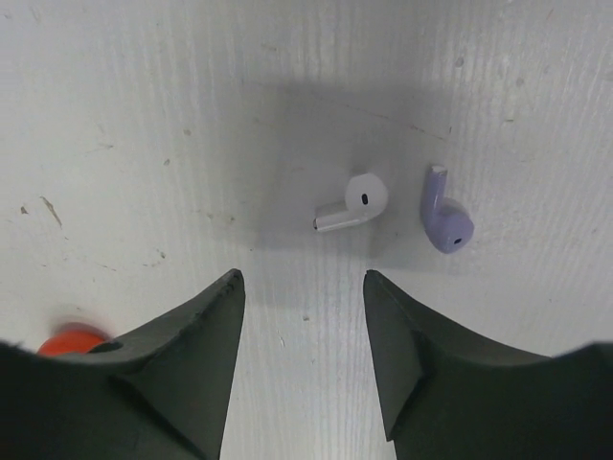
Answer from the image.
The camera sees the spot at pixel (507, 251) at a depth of 14.5 centimeters.
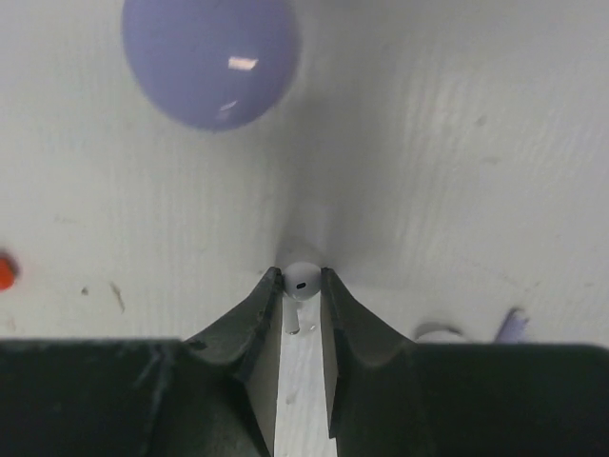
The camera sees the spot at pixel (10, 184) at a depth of 15.1 centimeters.
